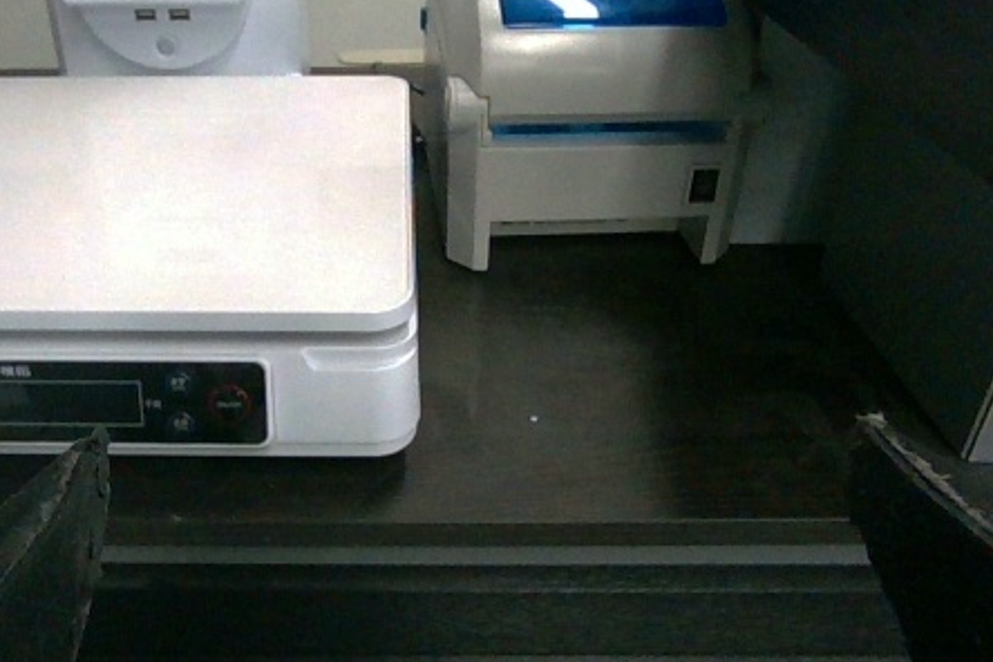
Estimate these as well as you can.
### If you want to line up with the blue-topped label printer, is it a left or a right move?
right

### How far is the scale displaced sideways from the gripper fingers in inches? Roughly is fine.
left: 3 in

### If we only count the gripper's forward direction, how far is the scale from the fingertips in inches? Roughly is fine.
9 in

### How much more must the gripper move forward for its fingers to be level with the blue-topped label printer in inches? Roughly is fine.
16 in

